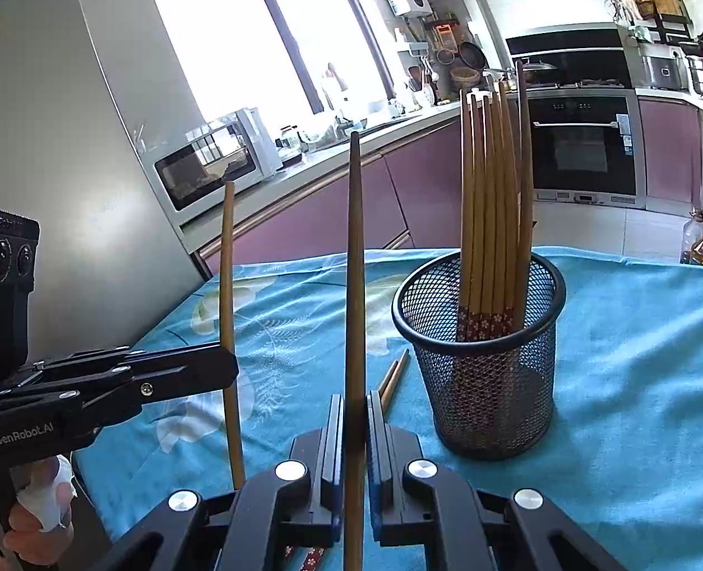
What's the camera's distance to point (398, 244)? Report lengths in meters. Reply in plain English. Point (398, 244) is at a depth of 1.237 meters.
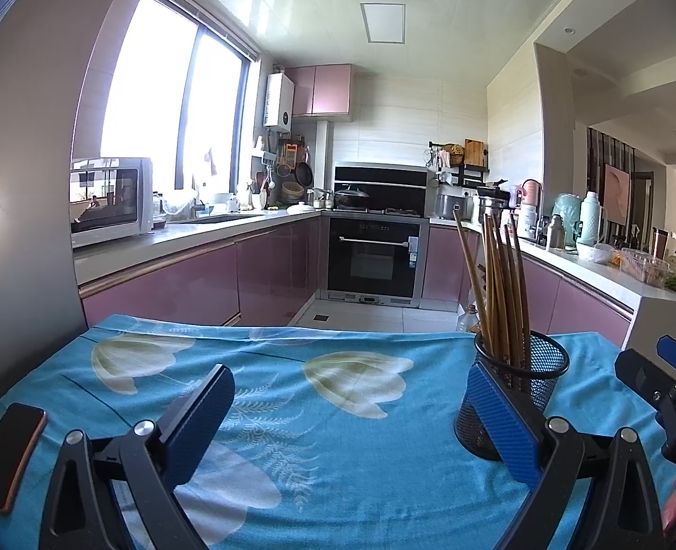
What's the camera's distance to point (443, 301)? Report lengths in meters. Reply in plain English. Point (443, 301) is at a depth of 2.377 meters.
